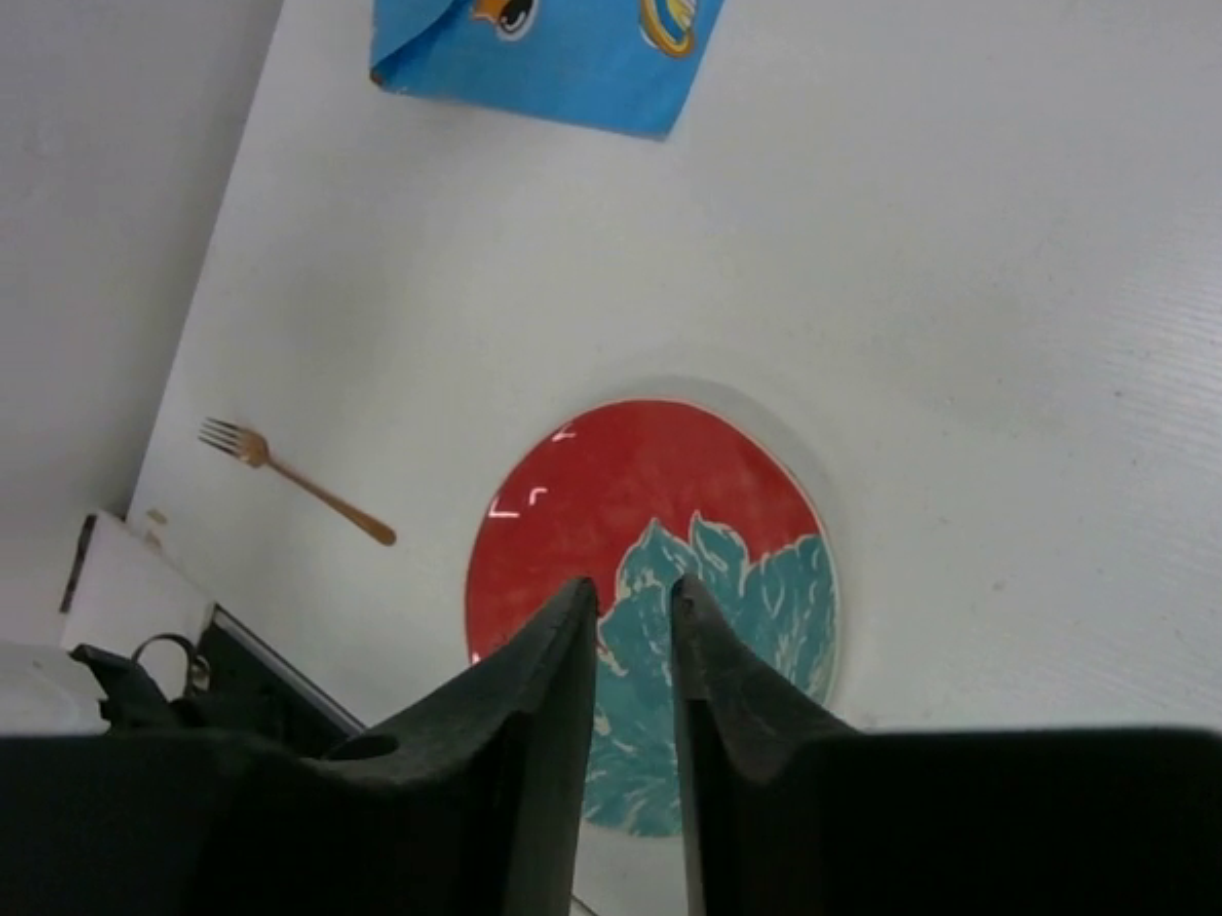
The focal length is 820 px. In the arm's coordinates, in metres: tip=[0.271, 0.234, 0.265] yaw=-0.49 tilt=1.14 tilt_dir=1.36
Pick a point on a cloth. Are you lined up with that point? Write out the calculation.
Cloth: at (600, 58)
Going straight down, the gripper lands at: (933, 616)
Offset right in the image ~ -0.157 m
Offset up in the image ~ 0.323 m
Image right, in the arm's axes = (cos(yaw), sin(yaw)) = (cos(-0.49), sin(-0.49)) = (0.882, -0.471)
Image up, in the arm's axes = (-sin(yaw), cos(yaw)) = (0.471, 0.882)
Move = offset right * image right + offset up * image up = -0.157 * (0.882, -0.471) + 0.323 * (0.471, 0.882) = (0.014, 0.359) m
Goal = tip + move = (0.271, 0.234) + (0.014, 0.359) = (0.285, 0.593) m
Length of the move = sqrt(0.014**2 + 0.359**2) = 0.359 m
Lined up (within 0.02 m)? 0.359 >= 0.02, so no
